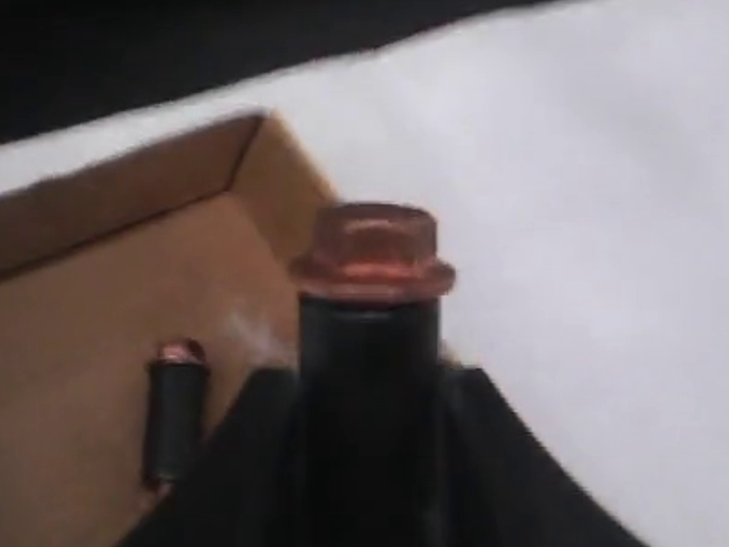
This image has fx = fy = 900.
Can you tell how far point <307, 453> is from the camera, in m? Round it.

0.11 meters.

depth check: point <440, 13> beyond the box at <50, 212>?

Yes.

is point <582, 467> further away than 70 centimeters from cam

No.

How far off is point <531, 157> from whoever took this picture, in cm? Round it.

40 centimeters.

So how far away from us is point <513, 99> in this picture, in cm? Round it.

42 centimeters.

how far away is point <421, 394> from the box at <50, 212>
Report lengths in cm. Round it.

21 centimeters.

